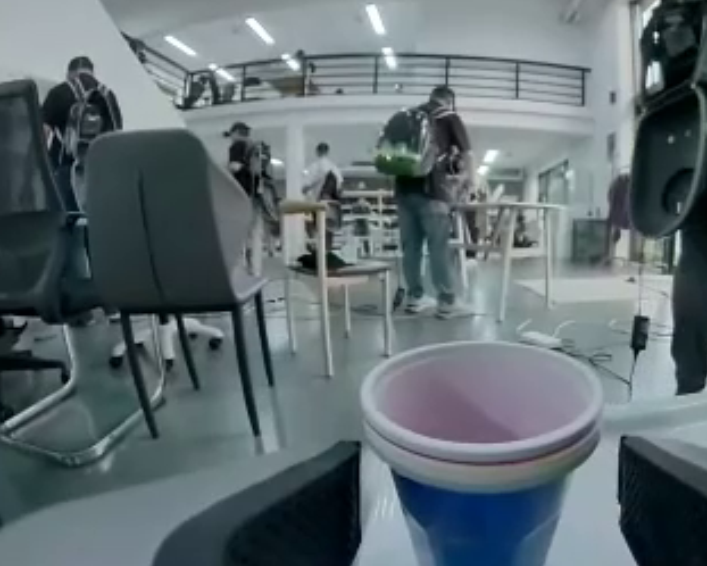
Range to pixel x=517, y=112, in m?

Approximately 4.89 metres.

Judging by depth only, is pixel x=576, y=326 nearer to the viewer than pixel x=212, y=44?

yep

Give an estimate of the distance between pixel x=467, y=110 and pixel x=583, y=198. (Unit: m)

Somewhere around 2.60 metres.

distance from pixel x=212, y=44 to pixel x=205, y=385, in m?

About 7.56 metres apart.

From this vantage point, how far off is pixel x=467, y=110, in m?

Its depth is about 5.13 metres.

